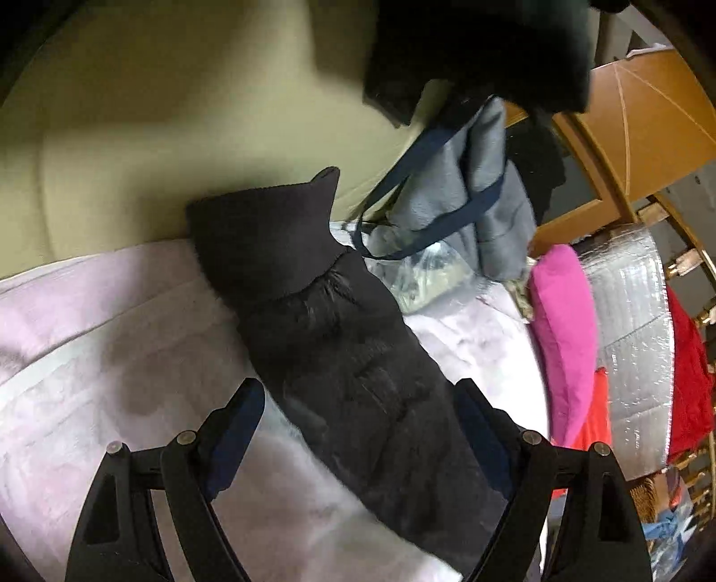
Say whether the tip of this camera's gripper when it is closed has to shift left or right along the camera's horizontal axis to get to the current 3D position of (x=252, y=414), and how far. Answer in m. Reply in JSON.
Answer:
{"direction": "left", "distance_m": 0.040}

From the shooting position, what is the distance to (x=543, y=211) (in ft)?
1.735

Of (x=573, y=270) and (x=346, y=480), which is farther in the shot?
(x=573, y=270)

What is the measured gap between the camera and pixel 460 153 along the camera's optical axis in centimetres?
21.5

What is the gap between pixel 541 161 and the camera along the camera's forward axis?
494 millimetres

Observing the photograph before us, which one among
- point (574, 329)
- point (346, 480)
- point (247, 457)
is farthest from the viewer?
point (574, 329)

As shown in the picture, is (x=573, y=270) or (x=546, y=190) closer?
(x=573, y=270)

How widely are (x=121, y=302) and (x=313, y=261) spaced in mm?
113

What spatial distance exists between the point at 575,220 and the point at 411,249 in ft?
1.798

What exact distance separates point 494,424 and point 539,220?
66.0 cm

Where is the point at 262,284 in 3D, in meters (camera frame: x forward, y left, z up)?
(0.144, 0.052, 0.012)

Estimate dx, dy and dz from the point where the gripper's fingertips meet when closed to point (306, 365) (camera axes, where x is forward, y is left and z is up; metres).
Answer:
(0.017, 0.028, 0.002)

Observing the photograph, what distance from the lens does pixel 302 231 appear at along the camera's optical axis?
0.155 m

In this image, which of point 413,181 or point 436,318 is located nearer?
point 413,181

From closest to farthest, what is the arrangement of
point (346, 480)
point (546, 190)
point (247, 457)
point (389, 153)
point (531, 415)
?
1. point (247, 457)
2. point (346, 480)
3. point (389, 153)
4. point (531, 415)
5. point (546, 190)

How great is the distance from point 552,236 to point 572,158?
0.705 feet

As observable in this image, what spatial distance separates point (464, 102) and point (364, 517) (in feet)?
1.062

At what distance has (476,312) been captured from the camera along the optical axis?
392mm

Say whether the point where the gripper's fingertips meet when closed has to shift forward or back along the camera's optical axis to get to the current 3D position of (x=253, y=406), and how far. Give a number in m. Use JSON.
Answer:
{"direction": "back", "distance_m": 0.034}

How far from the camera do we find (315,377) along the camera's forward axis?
14.7cm

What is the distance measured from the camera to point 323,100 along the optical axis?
123 mm

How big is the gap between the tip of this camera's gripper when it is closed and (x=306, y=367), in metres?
0.033

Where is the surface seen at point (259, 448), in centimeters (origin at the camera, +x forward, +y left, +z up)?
(12.6, 5.2, -7.5)

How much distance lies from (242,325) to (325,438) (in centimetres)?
7.8

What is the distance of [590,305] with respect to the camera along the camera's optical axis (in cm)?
40.8

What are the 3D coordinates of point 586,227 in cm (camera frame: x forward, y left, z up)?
(46.4, -54.1, 18.9)

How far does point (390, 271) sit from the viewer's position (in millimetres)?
257
